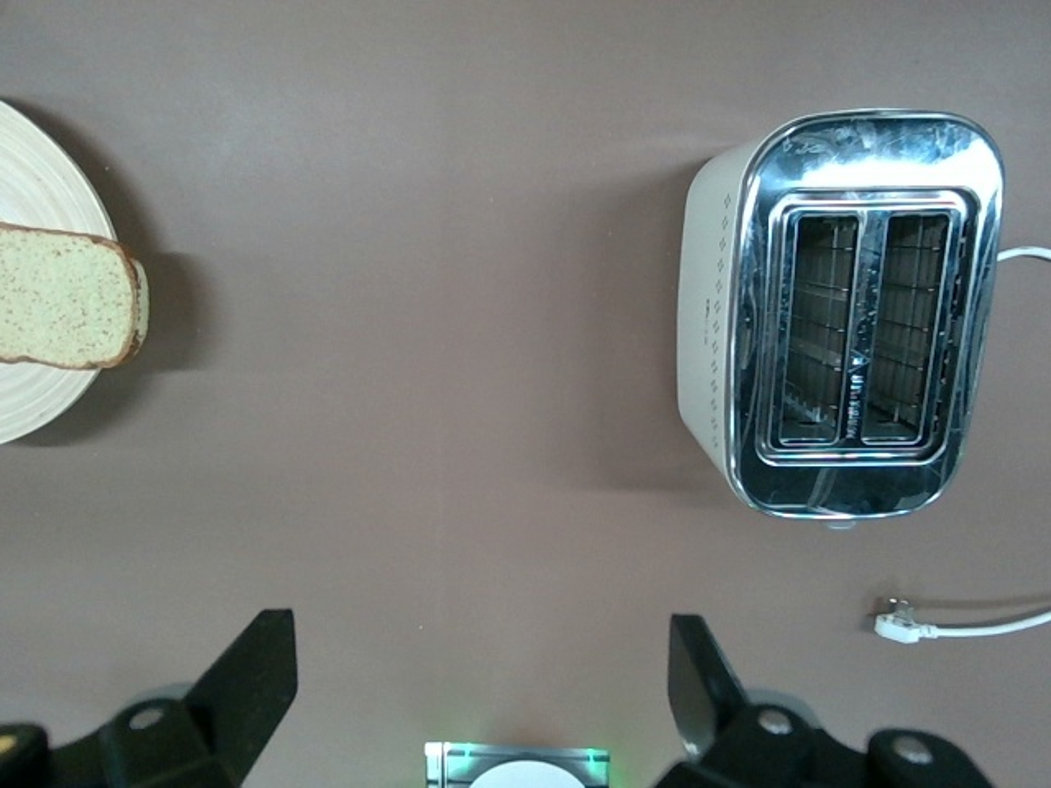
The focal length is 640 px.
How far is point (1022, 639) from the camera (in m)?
0.633
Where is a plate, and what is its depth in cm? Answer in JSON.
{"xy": [45, 192], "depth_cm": 52.3}
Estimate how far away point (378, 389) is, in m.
0.580
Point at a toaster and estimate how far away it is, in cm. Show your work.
Location: (841, 237)
Endpoints: (818, 517), (850, 111)
Size in pixels = √((850 − 818)² + (517 − 111)²) = 407 px
Physical size ≈ 24.5 cm
Depth = focal length × physical size ÷ size in pixels = 640 × 24.5 ÷ 407 = 38.5 cm
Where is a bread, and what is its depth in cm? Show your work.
Location: (74, 302)
Endpoints: (73, 233), (73, 368)
Size in pixels = 368 − 233 = 135 px
Physical size ≈ 11.3 cm
Depth = focal length × physical size ÷ size in pixels = 640 × 11.3 ÷ 135 = 53.6 cm
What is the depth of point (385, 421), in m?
0.587
